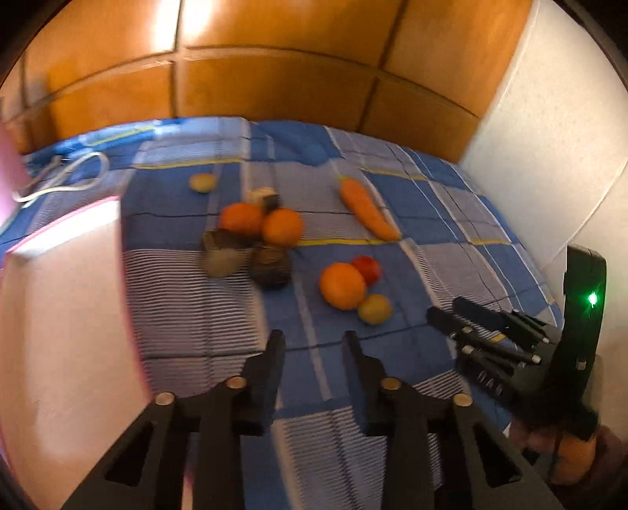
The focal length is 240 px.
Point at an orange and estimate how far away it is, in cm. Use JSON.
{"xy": [343, 285], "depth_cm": 19.5}
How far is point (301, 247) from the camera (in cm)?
24.5
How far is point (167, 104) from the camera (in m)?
0.31
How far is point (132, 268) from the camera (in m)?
0.18
